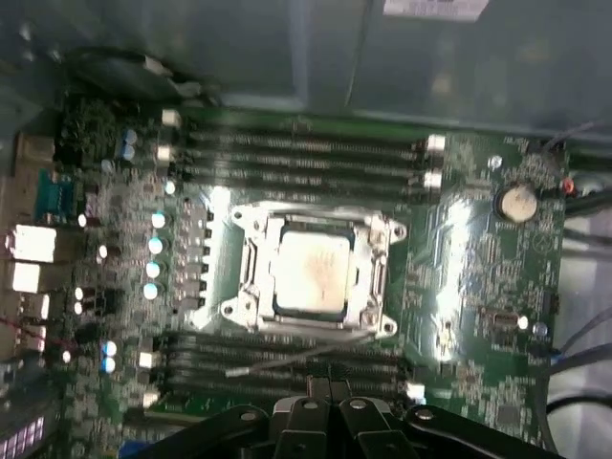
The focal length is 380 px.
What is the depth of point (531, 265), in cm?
22.3
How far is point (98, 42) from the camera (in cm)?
16.8
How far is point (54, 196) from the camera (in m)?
0.22
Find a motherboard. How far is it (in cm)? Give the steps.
Position in the image: (269, 251)
Opposite edges: (73, 277), (555, 309)
Size in the image = √((555 - 73)² + (309 - 277)²) = 483 px
True size ≈ 28.8 cm
Distance = focal length · true size / size in the image = 380 · 28.8 / 483 = 22.7 cm
